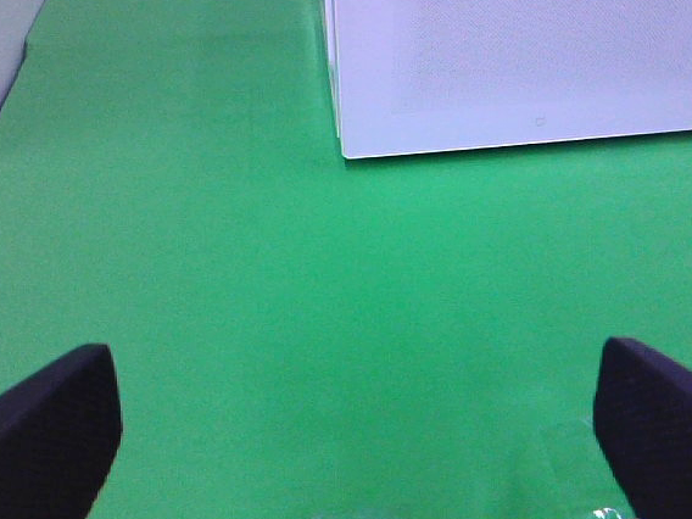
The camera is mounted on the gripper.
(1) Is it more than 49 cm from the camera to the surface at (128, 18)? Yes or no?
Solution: Yes
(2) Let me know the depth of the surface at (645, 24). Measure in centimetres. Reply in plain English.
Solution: The depth of the surface at (645, 24) is 45.8 cm.
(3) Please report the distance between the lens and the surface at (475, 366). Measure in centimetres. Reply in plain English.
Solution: The camera sees the surface at (475, 366) at a depth of 40.8 cm.
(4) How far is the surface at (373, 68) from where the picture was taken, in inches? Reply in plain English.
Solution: The surface at (373, 68) is at a depth of 18.1 in.
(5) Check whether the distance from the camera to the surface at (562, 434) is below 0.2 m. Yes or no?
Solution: No
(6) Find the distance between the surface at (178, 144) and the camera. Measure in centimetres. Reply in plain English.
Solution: The estimated depth of the surface at (178, 144) from the camera is 57.0 cm.
